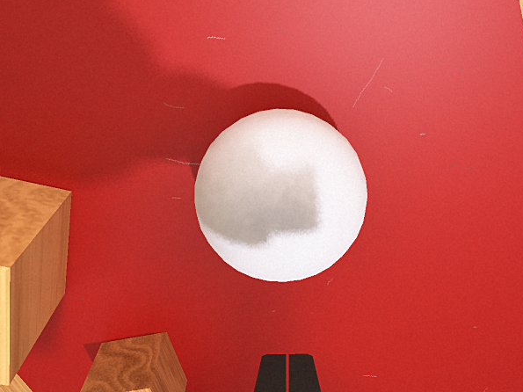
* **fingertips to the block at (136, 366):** 3 inches left, then 4 inches down, then 4 inches forward
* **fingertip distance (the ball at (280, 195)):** 2 inches
